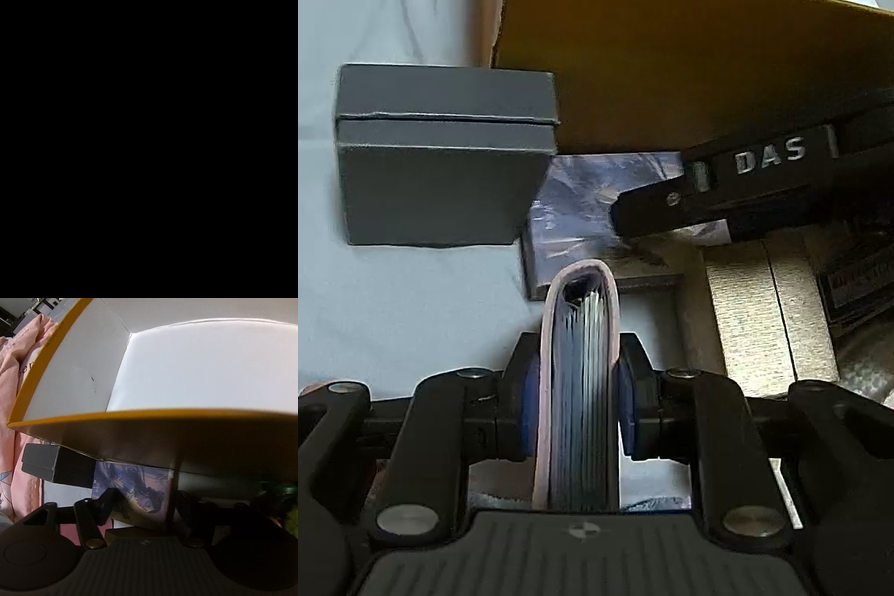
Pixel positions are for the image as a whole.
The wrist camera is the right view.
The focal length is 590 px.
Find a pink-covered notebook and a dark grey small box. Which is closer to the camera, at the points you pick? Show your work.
Pink-covered notebook: pixel (580, 359), depth ≈ 13.6 cm
Dark grey small box: pixel (440, 155), depth ≈ 18.4 cm
Depths: 13.6 < 18.4
Closer to the camera: pink-covered notebook
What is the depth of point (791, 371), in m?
0.196
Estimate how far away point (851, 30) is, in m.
0.199
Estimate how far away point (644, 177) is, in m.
0.256
